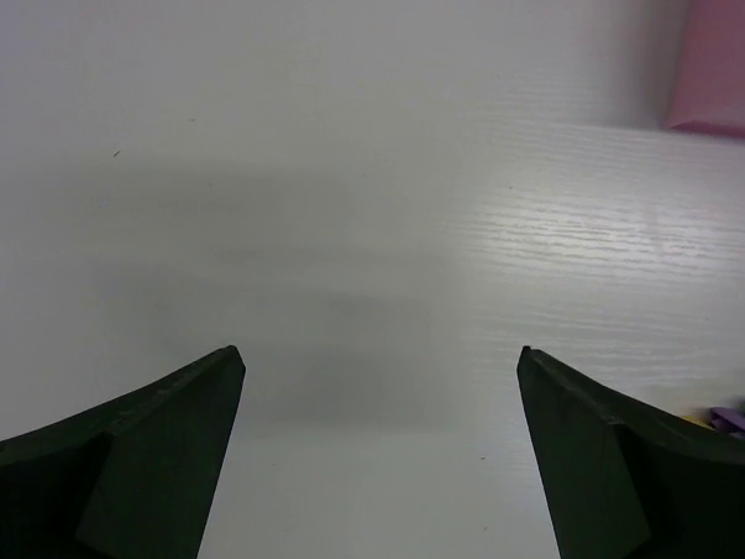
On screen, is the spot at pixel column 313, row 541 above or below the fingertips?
Below.
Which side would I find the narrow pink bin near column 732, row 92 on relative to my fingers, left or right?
Right.
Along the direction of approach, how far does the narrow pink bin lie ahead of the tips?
About 9.4 cm.
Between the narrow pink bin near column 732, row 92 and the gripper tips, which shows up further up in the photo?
The narrow pink bin near column 732, row 92.
